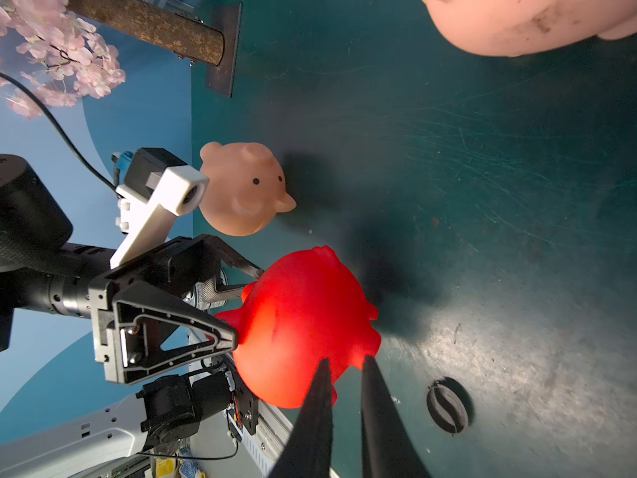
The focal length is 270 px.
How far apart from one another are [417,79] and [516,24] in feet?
0.365

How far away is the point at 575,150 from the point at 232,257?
0.286 metres

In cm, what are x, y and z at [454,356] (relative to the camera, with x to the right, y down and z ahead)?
(10.8, 8.7, 20.8)

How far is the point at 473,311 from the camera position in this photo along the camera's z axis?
0.639 ft

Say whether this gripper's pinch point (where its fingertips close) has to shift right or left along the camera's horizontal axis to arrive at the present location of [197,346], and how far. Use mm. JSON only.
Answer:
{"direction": "left", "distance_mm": 97}

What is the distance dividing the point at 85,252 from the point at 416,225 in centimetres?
28.2

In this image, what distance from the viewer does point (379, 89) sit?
0.812 ft

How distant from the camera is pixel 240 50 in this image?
46.0 cm

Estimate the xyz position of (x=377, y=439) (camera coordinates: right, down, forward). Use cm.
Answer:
(1.5, 4.6, 6.6)

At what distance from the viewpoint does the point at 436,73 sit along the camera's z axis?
20.4 cm

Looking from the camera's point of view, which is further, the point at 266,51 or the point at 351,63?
the point at 266,51

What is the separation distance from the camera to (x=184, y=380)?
50.2cm

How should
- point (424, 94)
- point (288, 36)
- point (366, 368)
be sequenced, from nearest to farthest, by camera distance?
point (366, 368)
point (424, 94)
point (288, 36)

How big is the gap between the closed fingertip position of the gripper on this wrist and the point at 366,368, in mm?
11

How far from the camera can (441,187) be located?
8.16 inches

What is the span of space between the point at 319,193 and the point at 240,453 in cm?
50.1

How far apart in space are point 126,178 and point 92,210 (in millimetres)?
547

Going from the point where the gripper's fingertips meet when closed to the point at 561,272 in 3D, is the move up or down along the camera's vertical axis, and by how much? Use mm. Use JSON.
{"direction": "up", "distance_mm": 28}

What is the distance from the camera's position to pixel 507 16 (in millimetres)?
111

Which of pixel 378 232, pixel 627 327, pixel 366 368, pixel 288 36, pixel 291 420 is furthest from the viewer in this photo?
pixel 291 420

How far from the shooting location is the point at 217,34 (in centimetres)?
49.6

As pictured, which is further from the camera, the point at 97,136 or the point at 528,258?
the point at 97,136

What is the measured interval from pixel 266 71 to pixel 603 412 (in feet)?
1.563

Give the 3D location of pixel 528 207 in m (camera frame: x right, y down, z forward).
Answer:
(0.138, -0.019, 0.164)

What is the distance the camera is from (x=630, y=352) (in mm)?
134

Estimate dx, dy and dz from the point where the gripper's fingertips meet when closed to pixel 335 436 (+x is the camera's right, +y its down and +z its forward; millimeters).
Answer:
(13, 169, 226)

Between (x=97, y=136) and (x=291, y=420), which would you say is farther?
(x=97, y=136)
